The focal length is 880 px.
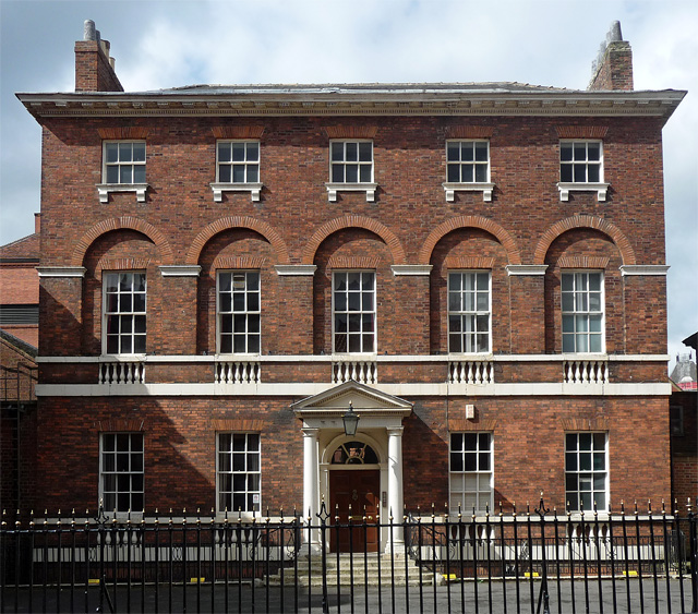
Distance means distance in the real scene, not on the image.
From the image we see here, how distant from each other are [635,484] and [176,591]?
11350mm

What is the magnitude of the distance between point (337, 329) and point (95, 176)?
7367mm

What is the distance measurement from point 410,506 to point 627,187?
9.84m

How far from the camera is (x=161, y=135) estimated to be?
2256 centimetres

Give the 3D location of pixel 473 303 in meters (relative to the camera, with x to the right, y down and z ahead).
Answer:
(3.18, -0.08, 22.34)

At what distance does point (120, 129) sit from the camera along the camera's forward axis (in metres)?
22.5

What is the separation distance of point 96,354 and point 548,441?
11472mm

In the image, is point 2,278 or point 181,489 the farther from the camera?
point 2,278

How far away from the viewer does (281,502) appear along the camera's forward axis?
70.3ft

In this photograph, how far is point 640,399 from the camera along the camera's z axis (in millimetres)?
22000

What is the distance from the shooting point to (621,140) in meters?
22.7

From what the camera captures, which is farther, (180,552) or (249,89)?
(249,89)

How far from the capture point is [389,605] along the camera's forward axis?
16.3m

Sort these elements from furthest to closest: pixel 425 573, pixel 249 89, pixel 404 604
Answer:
pixel 249 89 > pixel 425 573 > pixel 404 604

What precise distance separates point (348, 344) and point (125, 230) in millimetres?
6373

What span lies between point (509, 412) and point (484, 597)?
200 inches

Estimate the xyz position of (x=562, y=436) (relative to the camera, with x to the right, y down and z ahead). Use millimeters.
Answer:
(5289, 3220, 21797)

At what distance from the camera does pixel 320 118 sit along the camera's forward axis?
22.5m

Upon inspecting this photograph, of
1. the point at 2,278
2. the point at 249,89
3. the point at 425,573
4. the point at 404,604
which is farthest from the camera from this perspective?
the point at 2,278

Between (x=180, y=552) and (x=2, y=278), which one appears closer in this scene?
(x=180, y=552)

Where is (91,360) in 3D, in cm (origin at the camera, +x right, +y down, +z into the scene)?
(-644, 133, 2192)

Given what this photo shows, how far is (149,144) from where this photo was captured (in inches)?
888

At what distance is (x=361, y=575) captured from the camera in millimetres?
19328
